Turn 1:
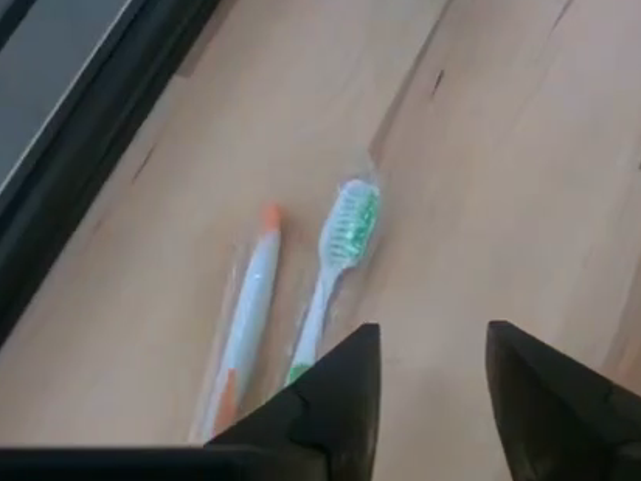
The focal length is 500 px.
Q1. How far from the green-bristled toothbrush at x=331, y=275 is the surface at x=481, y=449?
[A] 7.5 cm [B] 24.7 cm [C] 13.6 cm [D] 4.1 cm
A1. [A]

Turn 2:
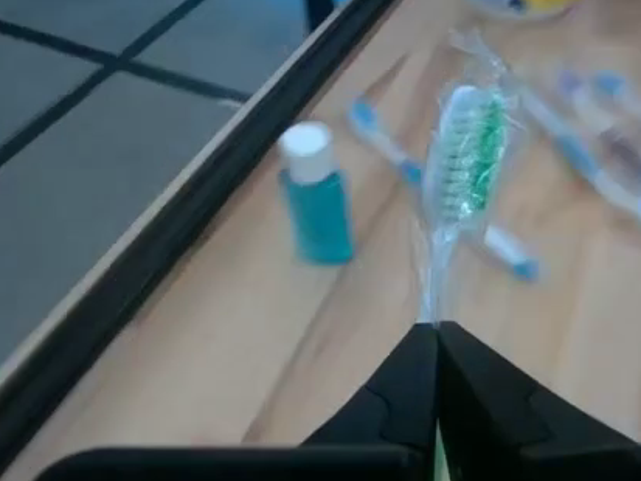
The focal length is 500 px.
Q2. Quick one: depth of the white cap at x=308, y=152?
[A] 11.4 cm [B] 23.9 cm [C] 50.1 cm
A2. [B]

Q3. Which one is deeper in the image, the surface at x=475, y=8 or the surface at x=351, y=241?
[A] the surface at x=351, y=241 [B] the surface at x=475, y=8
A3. [B]

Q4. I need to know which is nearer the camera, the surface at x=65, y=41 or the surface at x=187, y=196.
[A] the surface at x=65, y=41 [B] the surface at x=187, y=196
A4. [B]

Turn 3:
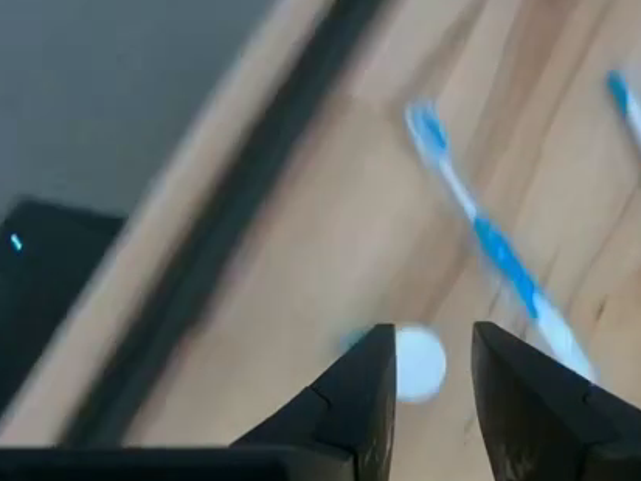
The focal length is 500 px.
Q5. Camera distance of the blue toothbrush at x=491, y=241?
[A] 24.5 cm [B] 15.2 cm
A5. [A]

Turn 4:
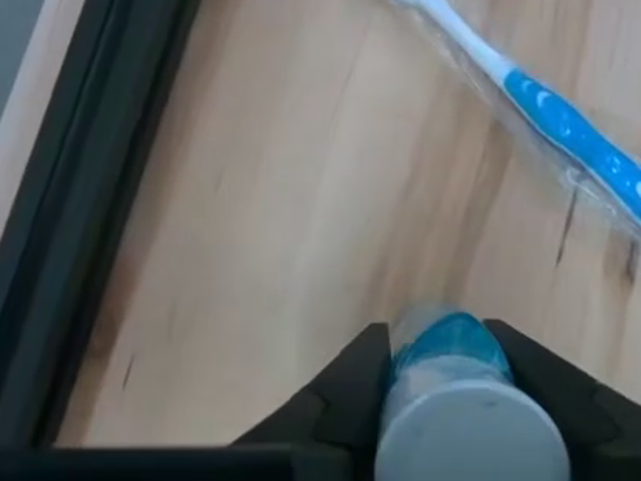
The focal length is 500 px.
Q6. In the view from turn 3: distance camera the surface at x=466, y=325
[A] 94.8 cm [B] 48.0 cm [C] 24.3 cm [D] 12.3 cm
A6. [C]

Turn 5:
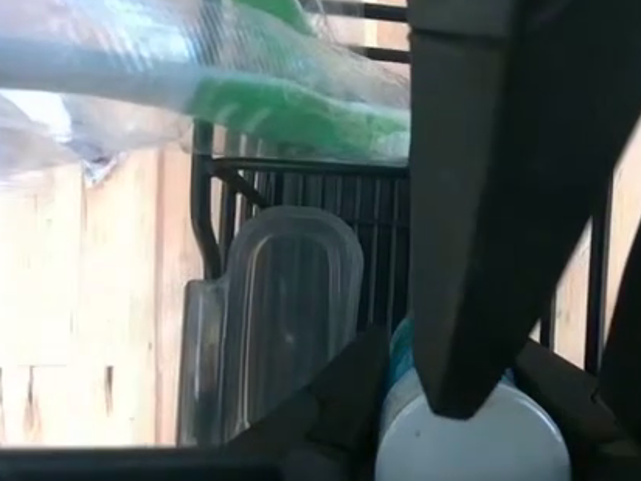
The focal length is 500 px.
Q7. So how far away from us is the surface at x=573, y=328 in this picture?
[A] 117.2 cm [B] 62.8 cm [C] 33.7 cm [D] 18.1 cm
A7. [D]

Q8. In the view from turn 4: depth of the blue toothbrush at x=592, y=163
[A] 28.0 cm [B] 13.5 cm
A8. [B]

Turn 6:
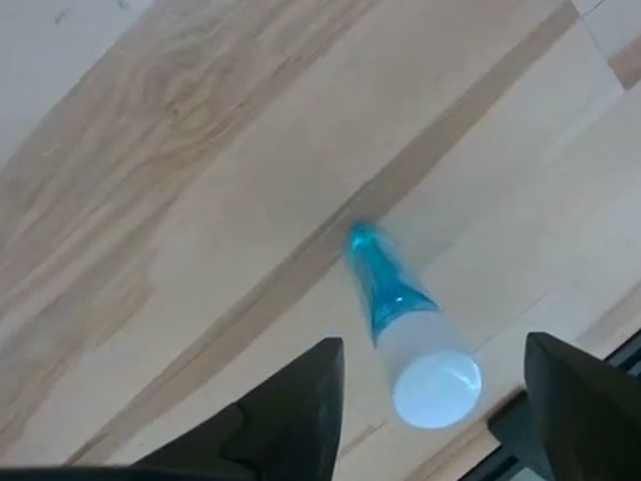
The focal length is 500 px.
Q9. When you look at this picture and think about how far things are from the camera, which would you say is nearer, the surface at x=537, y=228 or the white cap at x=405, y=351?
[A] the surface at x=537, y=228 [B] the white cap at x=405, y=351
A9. [B]

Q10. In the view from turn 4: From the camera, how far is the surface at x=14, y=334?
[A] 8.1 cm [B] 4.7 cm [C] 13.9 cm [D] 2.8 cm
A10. [C]

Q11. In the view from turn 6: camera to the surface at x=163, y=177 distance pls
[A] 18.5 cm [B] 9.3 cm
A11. [A]

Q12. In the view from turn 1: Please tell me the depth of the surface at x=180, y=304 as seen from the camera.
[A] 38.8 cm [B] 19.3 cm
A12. [B]

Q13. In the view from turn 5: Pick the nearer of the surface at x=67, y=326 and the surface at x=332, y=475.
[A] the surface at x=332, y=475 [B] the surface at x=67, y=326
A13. [A]

